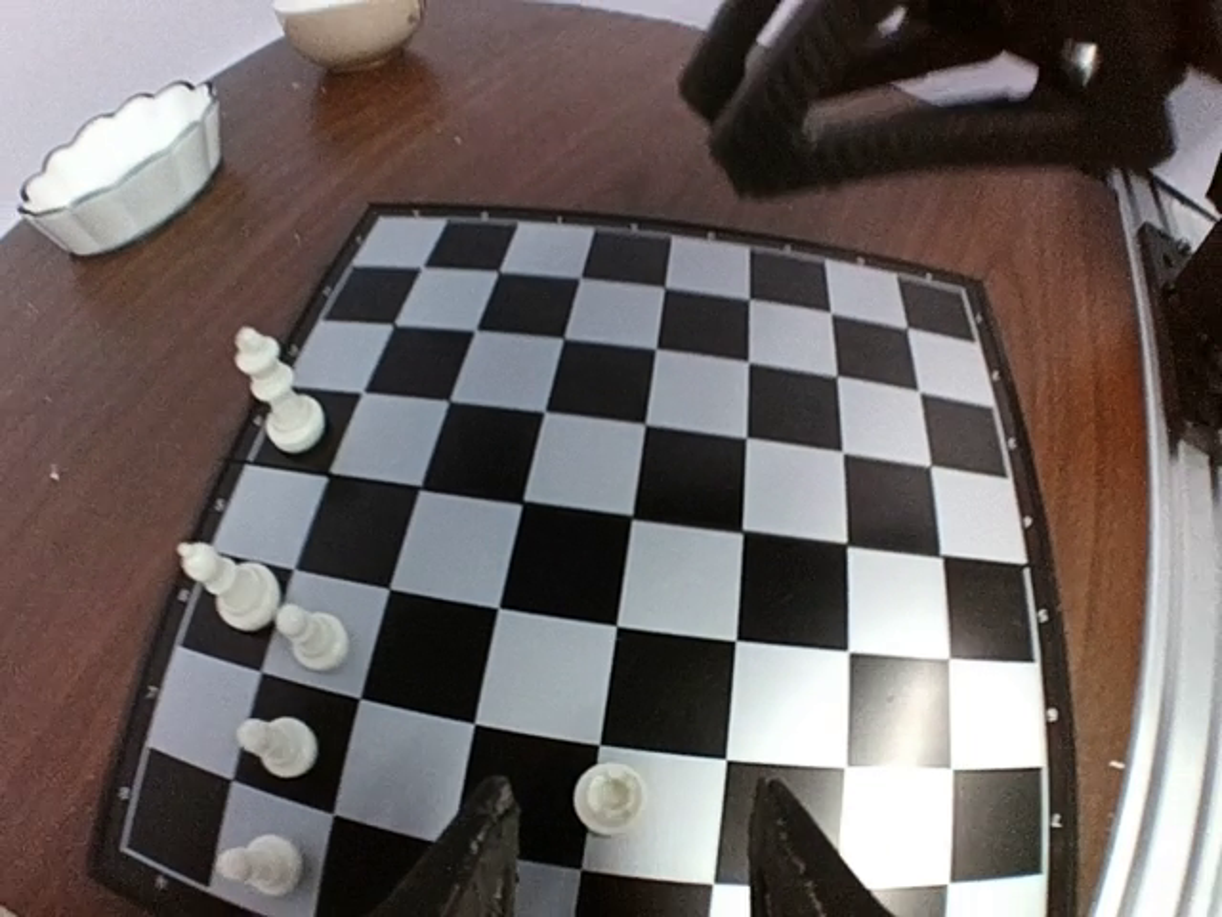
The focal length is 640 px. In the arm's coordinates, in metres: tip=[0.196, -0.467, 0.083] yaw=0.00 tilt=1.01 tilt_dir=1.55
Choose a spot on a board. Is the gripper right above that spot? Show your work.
Board: pixel (673, 501)
Spot straight below the gripper: (628, 825)
Error right in the image ≈ 0.012 m
Error up in the image ≈ 0.089 m
Image right, in the arm's axes = (cos(yaw), sin(yaw)) = (cos(0.00), sin(0.00)) = (1.000, 0.000)
Image up, in the arm's axes = (-sin(yaw), cos(yaw)) = (0.000, 1.000)
Move = error right × image right + error up × image up = 0.012 × (1.000, 0.000) + 0.089 × (0.000, 1.000) = (0.012, 0.089) m
New position = tip + move = (0.196, -0.467) + (0.012, 0.089) = (0.208, -0.378) m
Distance to move = √(0.012² + 0.089²) = 0.090 m
Lined up (within 0.02 m)? 0.090 ≥ 0.02, so no
